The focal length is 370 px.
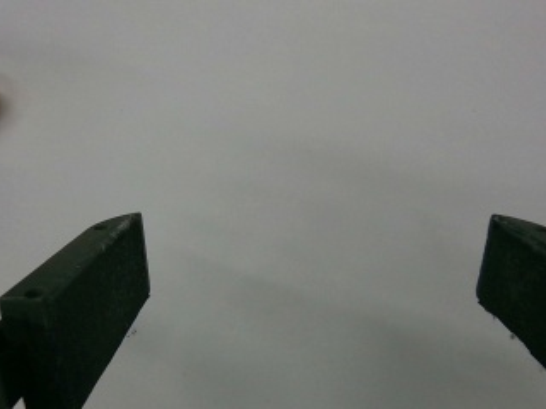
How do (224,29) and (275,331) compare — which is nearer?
(275,331)

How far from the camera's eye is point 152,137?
174mm

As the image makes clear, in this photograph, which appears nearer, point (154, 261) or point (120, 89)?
point (154, 261)

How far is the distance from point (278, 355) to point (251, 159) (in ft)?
0.275

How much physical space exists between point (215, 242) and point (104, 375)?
0.182 ft

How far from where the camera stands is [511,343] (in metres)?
0.117

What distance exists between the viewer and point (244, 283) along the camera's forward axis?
13.1cm

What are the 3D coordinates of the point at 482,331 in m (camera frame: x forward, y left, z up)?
(0.120, -0.068, -0.042)

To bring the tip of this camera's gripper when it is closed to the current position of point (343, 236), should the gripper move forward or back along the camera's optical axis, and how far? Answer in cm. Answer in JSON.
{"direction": "forward", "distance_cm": 2.9}

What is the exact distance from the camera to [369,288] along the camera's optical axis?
129 millimetres

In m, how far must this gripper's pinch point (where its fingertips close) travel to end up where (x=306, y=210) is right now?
0.037

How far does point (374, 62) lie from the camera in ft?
0.674

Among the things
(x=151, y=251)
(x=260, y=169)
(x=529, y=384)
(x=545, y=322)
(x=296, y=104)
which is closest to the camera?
(x=545, y=322)

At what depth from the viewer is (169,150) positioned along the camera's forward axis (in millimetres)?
169

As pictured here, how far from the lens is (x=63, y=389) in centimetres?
6.1

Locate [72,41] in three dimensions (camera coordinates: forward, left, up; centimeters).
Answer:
(22.2, 12.0, 9.8)

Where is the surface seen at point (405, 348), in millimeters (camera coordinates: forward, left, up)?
(117, -42, -46)

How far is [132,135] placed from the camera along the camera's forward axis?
0.175m

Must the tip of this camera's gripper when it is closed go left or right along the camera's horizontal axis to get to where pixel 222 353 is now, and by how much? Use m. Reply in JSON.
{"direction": "left", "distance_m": 0.027}

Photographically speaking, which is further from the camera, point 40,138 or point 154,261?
point 40,138

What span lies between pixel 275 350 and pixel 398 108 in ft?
0.428

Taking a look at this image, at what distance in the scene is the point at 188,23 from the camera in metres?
0.232

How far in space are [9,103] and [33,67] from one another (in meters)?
0.031

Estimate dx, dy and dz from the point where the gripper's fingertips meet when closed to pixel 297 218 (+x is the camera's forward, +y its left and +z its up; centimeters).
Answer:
(3.4, 0.1, 0.1)

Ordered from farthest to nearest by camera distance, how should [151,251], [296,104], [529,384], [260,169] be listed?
[296,104]
[260,169]
[151,251]
[529,384]

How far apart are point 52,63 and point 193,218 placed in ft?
0.462

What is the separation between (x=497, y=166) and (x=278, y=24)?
0.151 m
